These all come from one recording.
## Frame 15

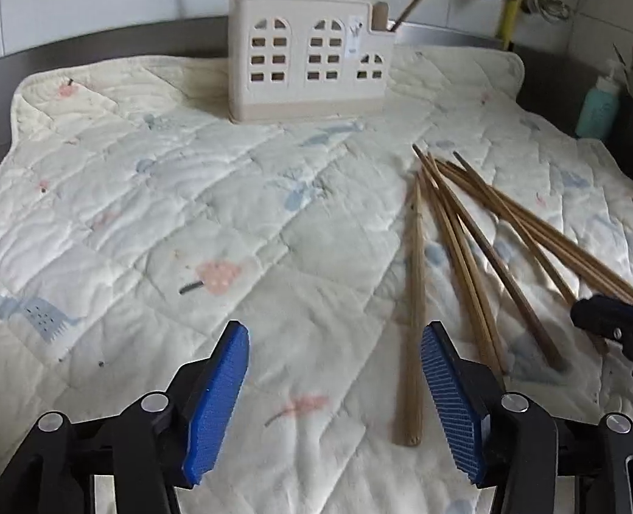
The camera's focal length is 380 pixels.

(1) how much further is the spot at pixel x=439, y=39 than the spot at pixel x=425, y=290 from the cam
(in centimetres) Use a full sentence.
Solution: The spot at pixel x=439, y=39 is farther from the camera than the spot at pixel x=425, y=290 by 26.4 centimeters.
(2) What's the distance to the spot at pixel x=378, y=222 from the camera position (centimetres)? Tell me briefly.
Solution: The depth of the spot at pixel x=378, y=222 is 26.6 centimeters.
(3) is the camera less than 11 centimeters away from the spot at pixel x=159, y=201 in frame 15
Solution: No
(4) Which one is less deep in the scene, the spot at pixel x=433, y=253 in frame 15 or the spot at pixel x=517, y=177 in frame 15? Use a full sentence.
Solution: Of the spot at pixel x=433, y=253 in frame 15 and the spot at pixel x=517, y=177 in frame 15, the camera is closer to the spot at pixel x=433, y=253 in frame 15.
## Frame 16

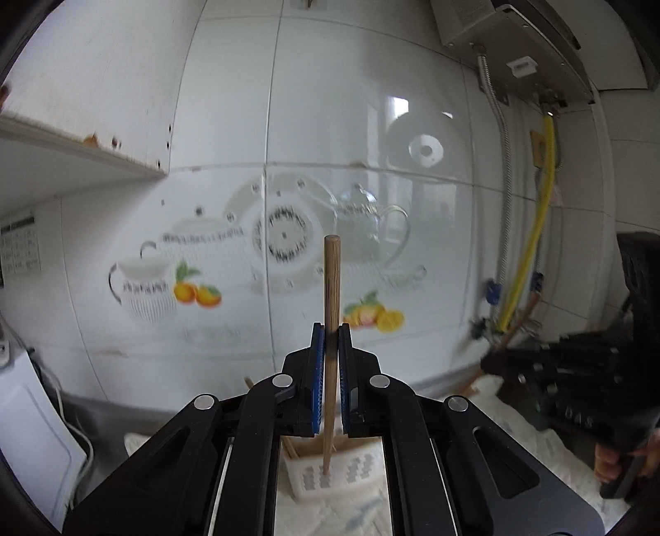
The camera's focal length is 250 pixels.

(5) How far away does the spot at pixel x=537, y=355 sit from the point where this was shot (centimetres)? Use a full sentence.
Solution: The spot at pixel x=537, y=355 has a depth from the camera of 12.6 centimeters.
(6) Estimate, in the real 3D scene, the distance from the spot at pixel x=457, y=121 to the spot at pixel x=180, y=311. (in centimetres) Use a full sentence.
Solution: The estimated distance from the spot at pixel x=180, y=311 to the spot at pixel x=457, y=121 is 50.8 centimeters.
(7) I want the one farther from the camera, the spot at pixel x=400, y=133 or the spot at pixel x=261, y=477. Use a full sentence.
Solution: Of the spot at pixel x=400, y=133 and the spot at pixel x=261, y=477, the more distant from the viewpoint is the spot at pixel x=400, y=133.
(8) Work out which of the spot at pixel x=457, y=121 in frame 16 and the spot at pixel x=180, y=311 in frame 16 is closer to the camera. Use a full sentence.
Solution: Of the spot at pixel x=457, y=121 in frame 16 and the spot at pixel x=180, y=311 in frame 16, the one in front from the camera's view is the spot at pixel x=180, y=311 in frame 16.
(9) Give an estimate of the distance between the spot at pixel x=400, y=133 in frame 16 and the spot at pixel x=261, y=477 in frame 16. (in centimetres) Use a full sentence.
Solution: The direct distance between the spot at pixel x=400, y=133 in frame 16 and the spot at pixel x=261, y=477 in frame 16 works out to 38.0 centimeters.
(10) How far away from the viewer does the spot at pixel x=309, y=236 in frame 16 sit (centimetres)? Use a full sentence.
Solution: The spot at pixel x=309, y=236 in frame 16 lies at roughly 31.3 centimeters from the camera.
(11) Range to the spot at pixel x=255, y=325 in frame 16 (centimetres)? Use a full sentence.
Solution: The range from the camera to the spot at pixel x=255, y=325 in frame 16 is 31.8 centimeters.
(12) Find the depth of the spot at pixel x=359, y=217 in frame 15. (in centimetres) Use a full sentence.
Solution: In camera coordinates, the spot at pixel x=359, y=217 in frame 15 has a depth of 26.8 centimeters.
